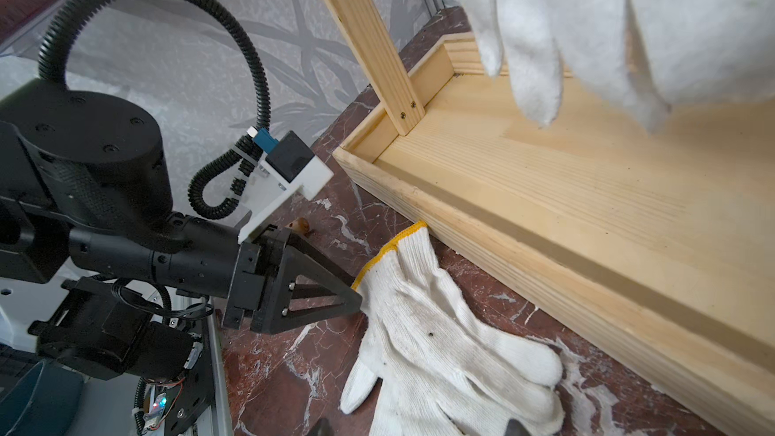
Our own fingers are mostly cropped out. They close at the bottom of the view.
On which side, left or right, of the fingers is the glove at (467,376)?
Right
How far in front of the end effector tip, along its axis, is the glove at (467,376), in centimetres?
Roughly 8.5 cm
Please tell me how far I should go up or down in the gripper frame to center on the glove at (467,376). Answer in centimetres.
Down by 6.7 cm
